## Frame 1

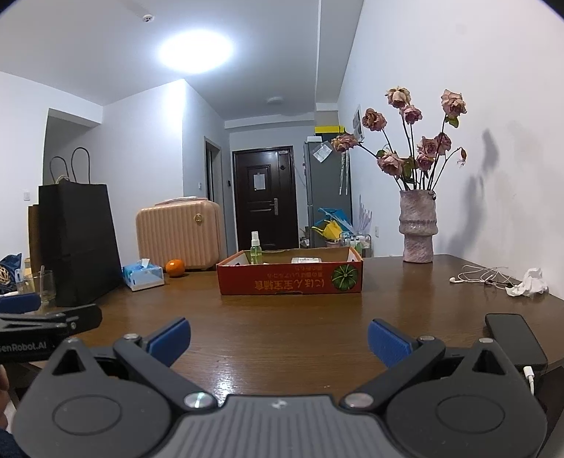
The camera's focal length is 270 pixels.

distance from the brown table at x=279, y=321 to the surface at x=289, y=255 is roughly 369 millimeters
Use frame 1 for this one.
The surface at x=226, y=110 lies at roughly 4316 millimeters from the camera.
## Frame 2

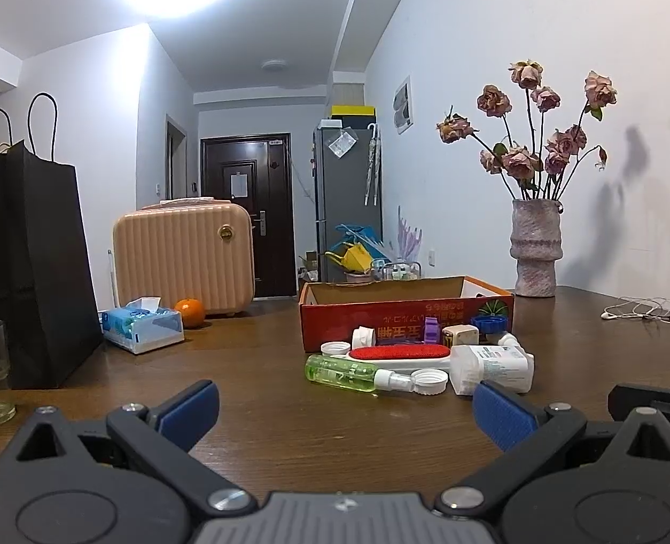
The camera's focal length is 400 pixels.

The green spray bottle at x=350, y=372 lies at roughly 424 millimeters from the camera.
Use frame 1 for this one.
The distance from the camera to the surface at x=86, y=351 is 62 millimeters.
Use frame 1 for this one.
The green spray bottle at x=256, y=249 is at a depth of 766 millimeters.
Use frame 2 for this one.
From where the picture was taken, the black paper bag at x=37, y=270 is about 408 millimeters away.
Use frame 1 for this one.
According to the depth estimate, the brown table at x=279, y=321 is 442 millimeters from the camera.
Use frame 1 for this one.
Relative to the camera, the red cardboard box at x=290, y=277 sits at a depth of 582 millimeters.
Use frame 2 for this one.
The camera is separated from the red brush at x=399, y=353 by 457 millimeters.
